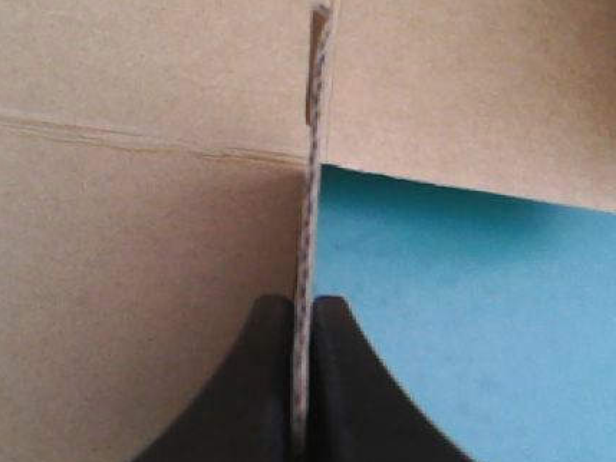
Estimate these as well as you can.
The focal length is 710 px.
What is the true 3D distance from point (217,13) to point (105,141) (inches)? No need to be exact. It comes to 2 inches.
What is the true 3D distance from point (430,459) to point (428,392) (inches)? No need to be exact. It comes to 5 inches.
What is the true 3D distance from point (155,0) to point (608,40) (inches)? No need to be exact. It comes to 6 inches.
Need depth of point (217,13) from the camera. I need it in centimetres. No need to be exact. Its depth is about 22 centimetres.
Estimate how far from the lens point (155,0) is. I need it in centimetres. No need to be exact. Its depth is about 21 centimetres.
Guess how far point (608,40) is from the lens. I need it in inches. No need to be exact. 9 inches, roughly.
